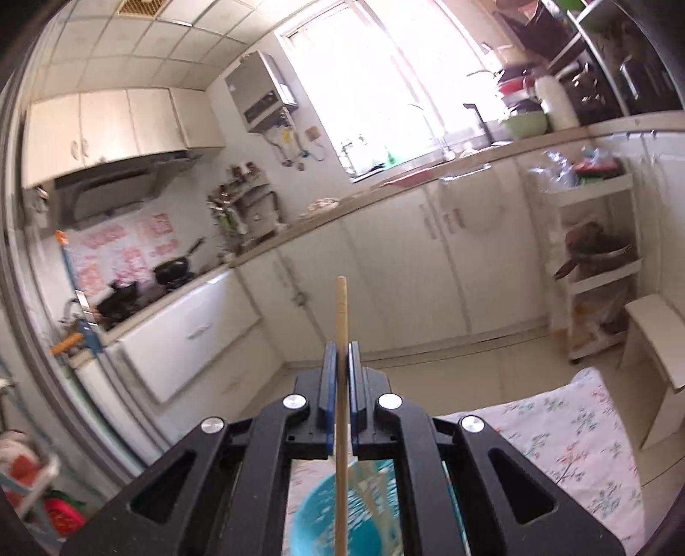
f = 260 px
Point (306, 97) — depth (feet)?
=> In camera coordinates, point (306, 97) has a depth of 4.5 ft.
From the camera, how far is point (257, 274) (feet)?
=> The z-distance from the camera to point (257, 274) is 4.5 ft.
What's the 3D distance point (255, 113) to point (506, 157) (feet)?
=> The real-world distance between point (255, 113) and point (506, 157) is approximately 4.8 ft.
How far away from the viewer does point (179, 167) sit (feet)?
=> The distance between the lens and point (179, 167) is 4.4 ft.
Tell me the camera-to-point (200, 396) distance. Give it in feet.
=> The camera is separated from point (200, 396) by 3.4 ft.
